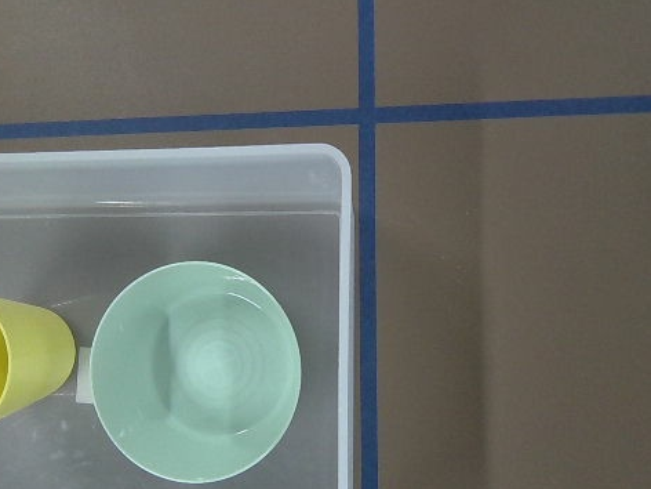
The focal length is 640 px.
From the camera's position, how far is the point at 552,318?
0.37m

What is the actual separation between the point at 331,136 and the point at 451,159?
0.07m

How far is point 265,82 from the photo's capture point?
0.41 m

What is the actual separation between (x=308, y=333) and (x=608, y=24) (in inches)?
10.03

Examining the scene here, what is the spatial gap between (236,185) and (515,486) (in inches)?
9.27

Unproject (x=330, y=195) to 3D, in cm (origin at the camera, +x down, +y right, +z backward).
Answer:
(-2.9, 0.3, -38.0)

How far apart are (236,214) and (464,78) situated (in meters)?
0.16

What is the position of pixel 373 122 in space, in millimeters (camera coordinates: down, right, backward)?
(-75, 29, -396)

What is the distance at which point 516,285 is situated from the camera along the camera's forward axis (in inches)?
14.75

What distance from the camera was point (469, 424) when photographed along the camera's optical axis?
37.2cm

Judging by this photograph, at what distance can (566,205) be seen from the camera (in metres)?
0.37

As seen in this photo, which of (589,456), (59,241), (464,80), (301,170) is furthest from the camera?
(59,241)

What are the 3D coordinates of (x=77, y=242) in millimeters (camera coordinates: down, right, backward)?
(-1, -160, -417)

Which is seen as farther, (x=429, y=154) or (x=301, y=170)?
(x=429, y=154)

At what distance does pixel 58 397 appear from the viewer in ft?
1.35

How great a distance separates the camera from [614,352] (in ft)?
1.19

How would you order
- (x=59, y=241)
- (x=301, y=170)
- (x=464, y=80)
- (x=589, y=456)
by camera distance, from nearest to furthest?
(x=301, y=170) < (x=589, y=456) < (x=464, y=80) < (x=59, y=241)

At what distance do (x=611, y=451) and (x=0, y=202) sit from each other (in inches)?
15.70

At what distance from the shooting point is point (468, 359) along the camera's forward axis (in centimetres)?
37.5

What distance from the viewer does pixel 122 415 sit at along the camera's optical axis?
1.215 feet

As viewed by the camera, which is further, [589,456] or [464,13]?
[464,13]

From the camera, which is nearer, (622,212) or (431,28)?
(622,212)

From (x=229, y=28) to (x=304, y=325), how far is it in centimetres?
19.4
